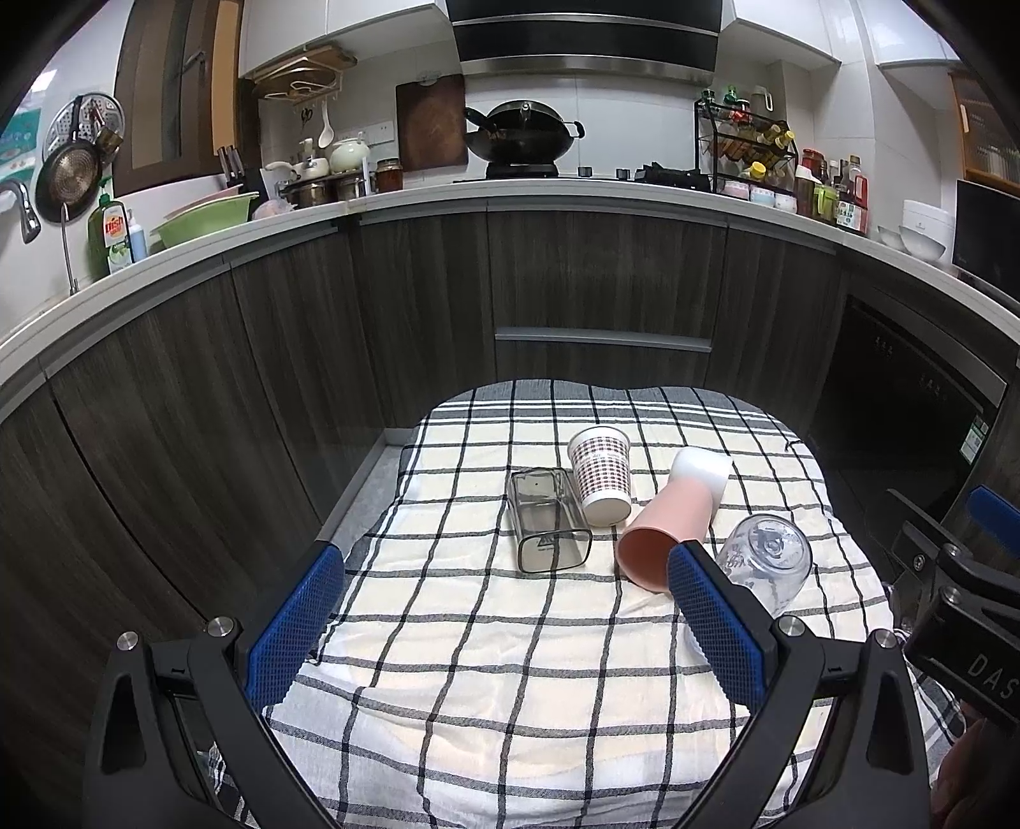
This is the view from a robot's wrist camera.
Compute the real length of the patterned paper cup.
106mm.
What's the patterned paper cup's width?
58mm.
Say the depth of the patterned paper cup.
406mm.
